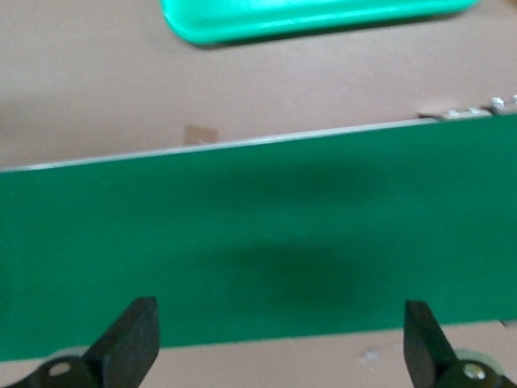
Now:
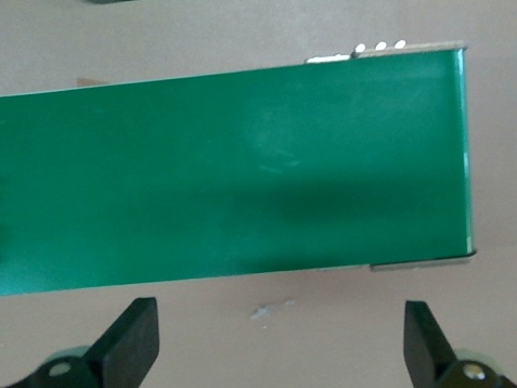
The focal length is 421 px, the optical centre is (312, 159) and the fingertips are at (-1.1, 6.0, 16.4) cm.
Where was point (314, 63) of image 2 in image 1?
[453, 120]
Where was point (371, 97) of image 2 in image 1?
[509, 152]
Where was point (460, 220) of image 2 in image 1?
out of view
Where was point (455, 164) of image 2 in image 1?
out of view
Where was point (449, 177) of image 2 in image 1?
out of view
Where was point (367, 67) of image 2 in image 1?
[509, 123]
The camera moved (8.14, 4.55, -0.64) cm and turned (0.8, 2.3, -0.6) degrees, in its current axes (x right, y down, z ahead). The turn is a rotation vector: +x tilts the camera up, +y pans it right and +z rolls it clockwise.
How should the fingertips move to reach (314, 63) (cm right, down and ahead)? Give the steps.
In image 1: (453, 120)
Lens distortion: small
With the camera's turn undone = (453, 120) rotated by (-0.8, -2.3, 0.6) degrees = (435, 128)
Disparity in x = 435 − 314 = 121 px
Pixels from centre = 435 − 312 = 123 px
Depth = (focal length × move right − pixels from centre × move ahead) / disparity = (421 × 8.14 − 123 × (-0.64)) / 121 = (3426.94 − (-78.72)) / 121 = 3505.66 / 121 = 29.0 cm
Right of the camera = (x − centre x) × depth / focal length = (314 − 312) × 29.0 / 421 = 0.1 cm
Down from the camera = (y − centre y) × depth / focal length = (63 − 159) × 29.0 / 421 = -6.6 cm
Offset = (right, down, depth) − fingertips = (0.1, -6.6, 29.0) − (-1.1, 6.0, 16.4) = (1.2, -12.6, 12.6) cm
Between the fingers? no
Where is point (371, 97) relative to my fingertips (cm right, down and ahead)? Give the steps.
In image 1: (509, 152)
Lens distortion: small
With the camera's turn undone = (509, 152) rotated by (-0.8, -2.3, 0.6) degrees = (489, 160)
Disparity in x = 489 − 371 = 118 px
Pixels from centre = 489 − 312 = 177 px
Depth = (focal length × move right − pixels from centre × move ahead) / disparity = (421 × 8.14 − 177 × (-0.64)) / 118 = (3426.94 − (-113.28)) / 118 = 3540.22 / 118 = 30.0 cm
Right of the camera = (x − centre x) × depth / focal length = (371 − 312) × 30.0 / 421 = 4.2 cm
Down from the camera = (y − centre y) × depth / focal length = (97 − 159) × 30.0 / 421 = -4.4 cm
Offset = (right, down, depth) − fingertips = (4.2, -4.4, 30.0) − (-1.1, 6.0, 16.4) = (5.3, -10.4, 13.6) cm
Between the fingers? no
